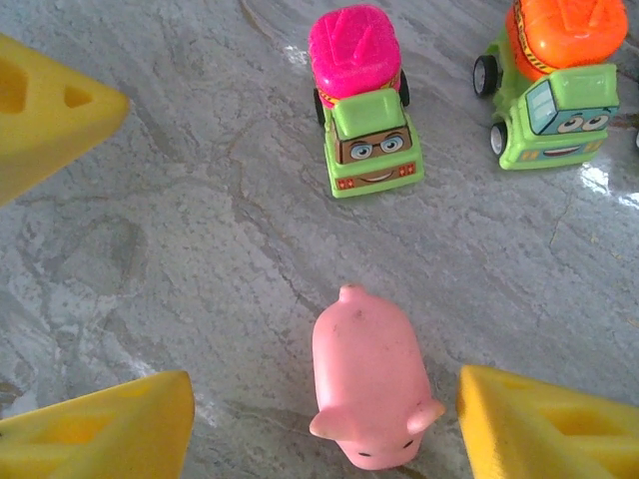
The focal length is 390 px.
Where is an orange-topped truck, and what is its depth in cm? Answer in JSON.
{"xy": [549, 79], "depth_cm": 10.4}
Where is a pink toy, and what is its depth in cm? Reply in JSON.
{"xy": [377, 406], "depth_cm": 9.5}
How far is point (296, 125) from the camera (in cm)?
14.3
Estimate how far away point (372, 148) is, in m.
0.112
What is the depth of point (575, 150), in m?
0.116
